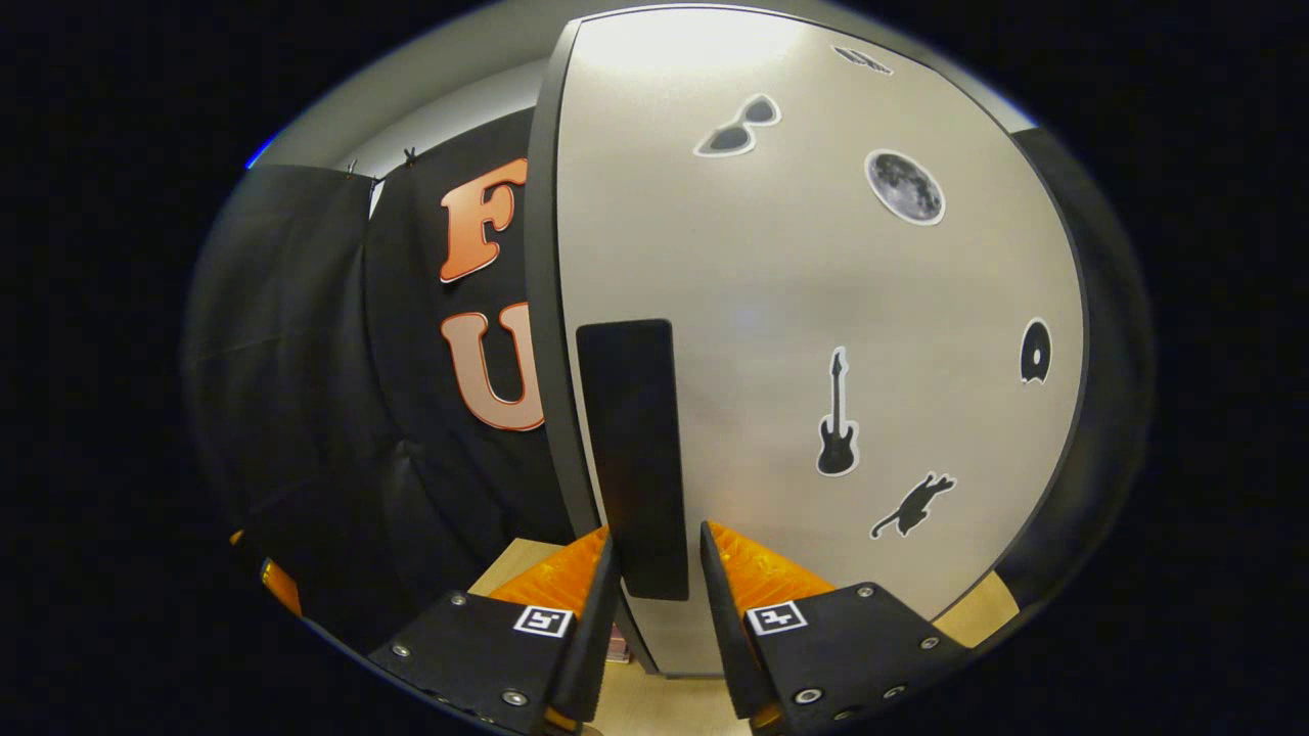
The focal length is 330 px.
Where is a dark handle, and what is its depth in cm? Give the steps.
Position in the image: (633, 451)
Edge pixels: (595, 464), (680, 458)
Apparent size = sqrt((680 - 595)^2 + (464 - 458)^2) = 85 px
Actual size: about 3.1 cm
Distance = focal length * actual size / apparent size = 330 * 3.1 / 85 = 12.0 cm
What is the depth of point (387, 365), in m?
0.479
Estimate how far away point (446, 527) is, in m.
0.615
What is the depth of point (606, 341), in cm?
10.4
